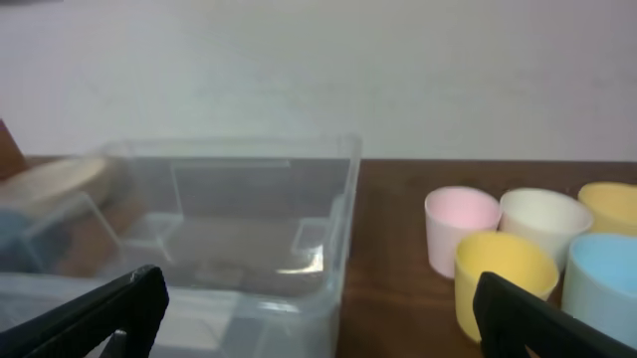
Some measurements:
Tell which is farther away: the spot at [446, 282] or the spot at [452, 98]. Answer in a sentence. Looking at the spot at [446, 282] and the spot at [452, 98], the one further back is the spot at [452, 98].
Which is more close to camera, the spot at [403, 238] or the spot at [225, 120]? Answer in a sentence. Comparing the spot at [403, 238] with the spot at [225, 120], the nearer to the camera is the spot at [403, 238].
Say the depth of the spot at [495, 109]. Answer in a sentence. The spot at [495, 109] has a depth from the camera of 53.7 cm.
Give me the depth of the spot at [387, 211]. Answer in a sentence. Seen from the camera, the spot at [387, 211] lies at a depth of 48.3 cm.
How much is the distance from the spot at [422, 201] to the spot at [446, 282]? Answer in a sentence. The 3D distance between the spot at [422, 201] and the spot at [446, 282] comes to 16.4 cm.
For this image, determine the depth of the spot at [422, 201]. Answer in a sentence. Seen from the camera, the spot at [422, 201] lies at a depth of 49.7 cm.
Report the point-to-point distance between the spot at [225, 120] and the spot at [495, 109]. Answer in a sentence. Measured in 3D, the distance from the spot at [225, 120] to the spot at [495, 109] is 50.0 cm.
